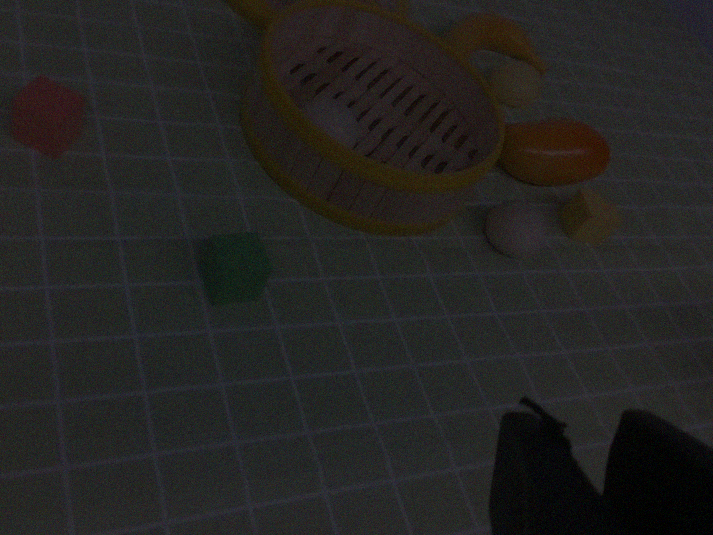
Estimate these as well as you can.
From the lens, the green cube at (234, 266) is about 48 centimetres away.
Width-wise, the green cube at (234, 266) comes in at 5 centimetres.
